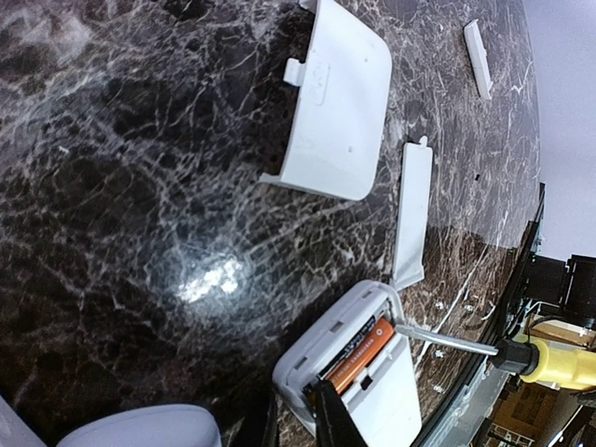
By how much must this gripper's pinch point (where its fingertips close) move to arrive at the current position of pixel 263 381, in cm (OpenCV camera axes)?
(-1.1, -0.4, 0.2)

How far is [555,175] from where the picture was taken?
1.414 ft

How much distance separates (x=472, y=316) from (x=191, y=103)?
0.267 metres

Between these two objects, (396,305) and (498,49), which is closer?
(396,305)

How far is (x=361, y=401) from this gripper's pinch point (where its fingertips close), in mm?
29

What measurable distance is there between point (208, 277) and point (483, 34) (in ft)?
0.796

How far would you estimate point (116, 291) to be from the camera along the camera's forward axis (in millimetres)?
62

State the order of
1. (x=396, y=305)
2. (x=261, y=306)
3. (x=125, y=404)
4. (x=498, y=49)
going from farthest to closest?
(x=498, y=49) → (x=396, y=305) → (x=261, y=306) → (x=125, y=404)

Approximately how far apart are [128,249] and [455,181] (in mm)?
163

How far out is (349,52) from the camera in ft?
0.259

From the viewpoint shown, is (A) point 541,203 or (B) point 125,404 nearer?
(B) point 125,404

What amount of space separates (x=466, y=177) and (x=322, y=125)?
0.134 meters

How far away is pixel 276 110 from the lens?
0.080 meters

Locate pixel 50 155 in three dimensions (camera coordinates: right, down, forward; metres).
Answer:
(-0.046, -0.013, 0.049)

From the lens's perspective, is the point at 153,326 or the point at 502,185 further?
the point at 502,185

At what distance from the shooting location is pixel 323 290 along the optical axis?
0.104m

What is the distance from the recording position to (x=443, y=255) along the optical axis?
164 millimetres

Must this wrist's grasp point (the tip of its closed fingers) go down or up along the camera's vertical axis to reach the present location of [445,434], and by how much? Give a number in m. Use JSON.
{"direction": "down", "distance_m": 0.192}

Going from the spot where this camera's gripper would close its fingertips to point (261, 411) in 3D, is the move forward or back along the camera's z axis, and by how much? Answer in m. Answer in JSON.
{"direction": "back", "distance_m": 0.020}

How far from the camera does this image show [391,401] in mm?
119

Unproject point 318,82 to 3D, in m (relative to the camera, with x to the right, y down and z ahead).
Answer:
(0.007, -0.035, 0.074)

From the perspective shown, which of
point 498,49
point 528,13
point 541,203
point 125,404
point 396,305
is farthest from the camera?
point 541,203

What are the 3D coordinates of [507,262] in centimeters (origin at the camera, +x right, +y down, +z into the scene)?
(24.0, 4.1, 29.6)

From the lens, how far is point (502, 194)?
236 mm

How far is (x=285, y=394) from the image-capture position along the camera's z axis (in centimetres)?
8.9

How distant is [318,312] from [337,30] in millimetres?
87

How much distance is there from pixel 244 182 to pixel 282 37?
4.1cm
